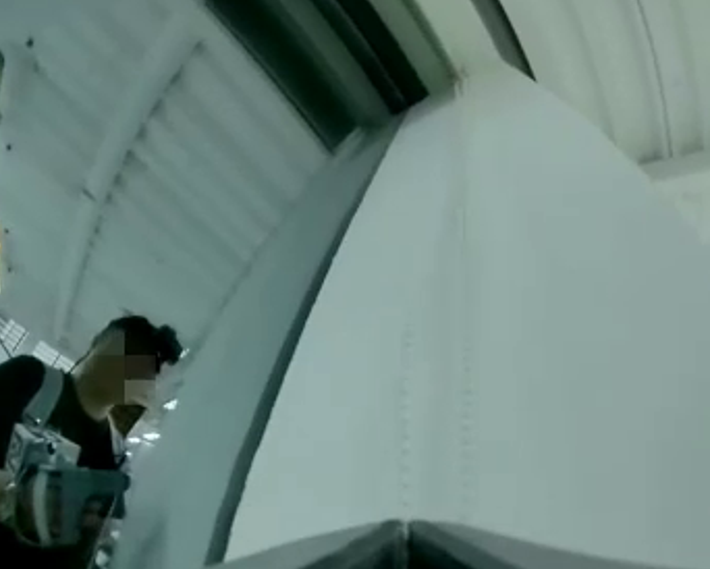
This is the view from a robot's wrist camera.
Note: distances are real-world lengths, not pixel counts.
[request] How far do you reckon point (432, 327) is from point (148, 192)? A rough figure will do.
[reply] 2.30 m
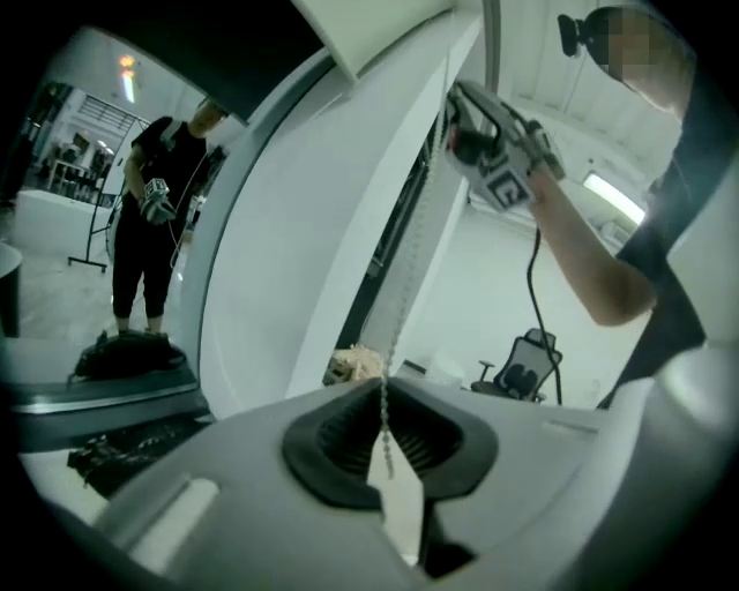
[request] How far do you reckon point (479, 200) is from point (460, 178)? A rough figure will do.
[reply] 1.29 m
